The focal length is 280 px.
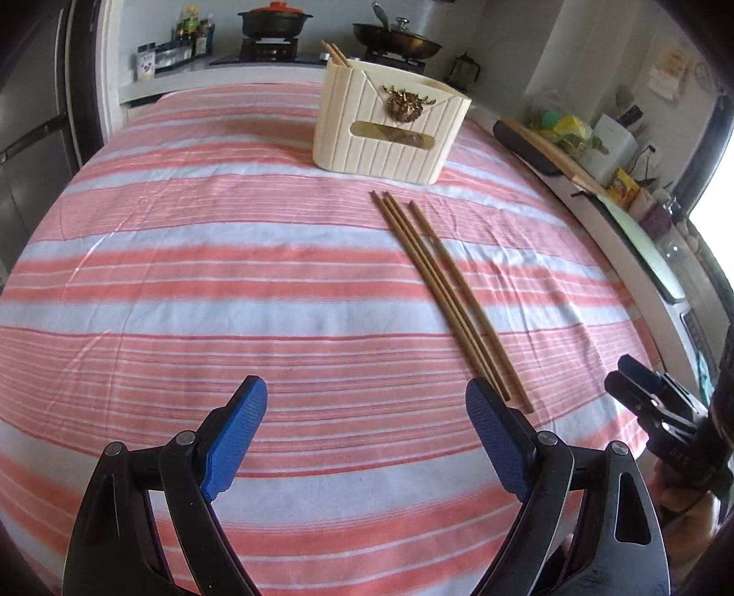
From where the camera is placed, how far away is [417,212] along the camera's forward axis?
27.2 cm

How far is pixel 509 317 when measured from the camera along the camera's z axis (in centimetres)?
22.3

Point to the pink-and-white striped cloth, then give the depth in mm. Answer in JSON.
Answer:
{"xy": [229, 275], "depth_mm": 181}

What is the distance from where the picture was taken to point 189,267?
0.18 m

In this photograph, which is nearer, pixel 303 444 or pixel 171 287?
pixel 303 444

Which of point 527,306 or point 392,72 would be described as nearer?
point 527,306

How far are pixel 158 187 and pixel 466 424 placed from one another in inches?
13.57

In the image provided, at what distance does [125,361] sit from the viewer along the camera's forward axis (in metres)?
0.12

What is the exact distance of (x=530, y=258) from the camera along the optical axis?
28.6cm

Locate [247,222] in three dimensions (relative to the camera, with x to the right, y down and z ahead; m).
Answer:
(-0.097, -0.067, 0.213)

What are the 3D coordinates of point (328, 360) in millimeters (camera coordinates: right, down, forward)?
(-21, 34, 163)

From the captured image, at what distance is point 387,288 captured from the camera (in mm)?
205

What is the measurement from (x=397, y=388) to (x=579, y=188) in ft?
1.78

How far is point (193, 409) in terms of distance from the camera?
0.12 metres

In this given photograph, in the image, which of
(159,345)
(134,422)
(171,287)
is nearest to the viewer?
(134,422)

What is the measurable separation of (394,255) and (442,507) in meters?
0.18

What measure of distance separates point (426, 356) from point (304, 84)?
0.69 m

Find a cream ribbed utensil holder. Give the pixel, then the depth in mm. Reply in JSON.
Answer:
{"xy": [390, 126], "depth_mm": 254}

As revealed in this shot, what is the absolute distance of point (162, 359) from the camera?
0.439 ft
